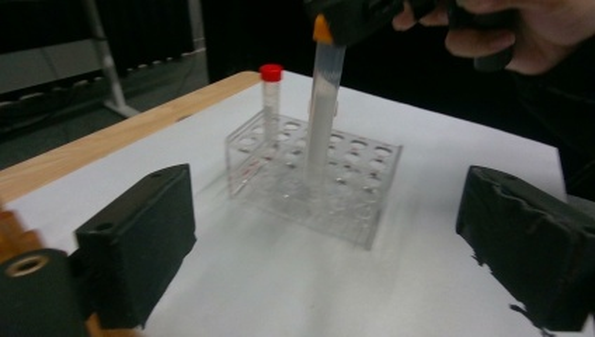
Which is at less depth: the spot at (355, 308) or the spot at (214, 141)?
spot at (355, 308)
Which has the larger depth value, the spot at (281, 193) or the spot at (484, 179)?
spot at (281, 193)
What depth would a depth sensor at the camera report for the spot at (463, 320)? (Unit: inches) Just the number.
9.2
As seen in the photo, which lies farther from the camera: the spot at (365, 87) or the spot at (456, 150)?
spot at (365, 87)
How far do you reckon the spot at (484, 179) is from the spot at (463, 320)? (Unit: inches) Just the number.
8.2
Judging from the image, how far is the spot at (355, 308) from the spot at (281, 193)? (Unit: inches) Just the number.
4.8
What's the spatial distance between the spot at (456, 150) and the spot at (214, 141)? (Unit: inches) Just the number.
13.4
